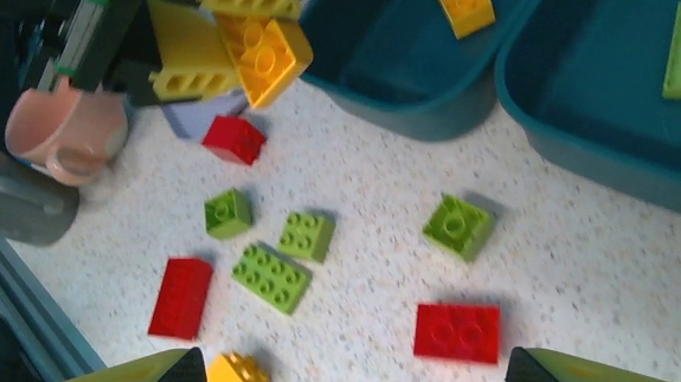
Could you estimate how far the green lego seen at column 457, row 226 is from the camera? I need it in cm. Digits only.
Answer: 29.1
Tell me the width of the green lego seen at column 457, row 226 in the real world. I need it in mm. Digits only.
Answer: 36
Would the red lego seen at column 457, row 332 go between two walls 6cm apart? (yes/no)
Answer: yes
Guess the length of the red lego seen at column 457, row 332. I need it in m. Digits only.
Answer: 0.048
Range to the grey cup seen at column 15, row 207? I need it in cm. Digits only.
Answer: 45.0
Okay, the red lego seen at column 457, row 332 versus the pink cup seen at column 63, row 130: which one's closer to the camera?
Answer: red lego
